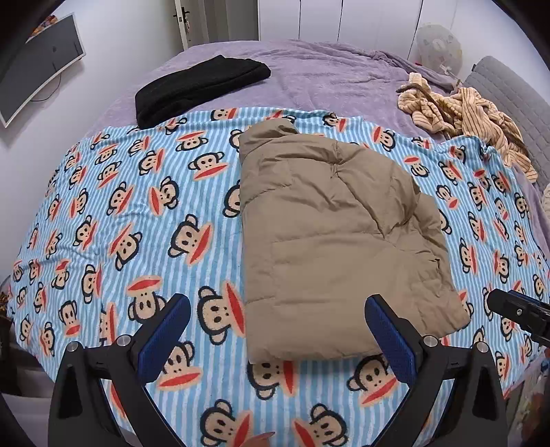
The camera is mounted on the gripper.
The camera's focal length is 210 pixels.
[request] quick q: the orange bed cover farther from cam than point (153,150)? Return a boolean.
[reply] not in this picture
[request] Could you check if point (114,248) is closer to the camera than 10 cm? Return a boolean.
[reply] false
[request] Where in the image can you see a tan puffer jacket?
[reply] (327,234)
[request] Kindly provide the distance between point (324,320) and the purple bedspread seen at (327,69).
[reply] 92.9 cm
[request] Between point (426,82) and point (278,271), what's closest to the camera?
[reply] point (278,271)
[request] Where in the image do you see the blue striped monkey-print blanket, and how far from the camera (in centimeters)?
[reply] (120,206), 34.6 cm
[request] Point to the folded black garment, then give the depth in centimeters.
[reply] (199,86), 48.8 cm
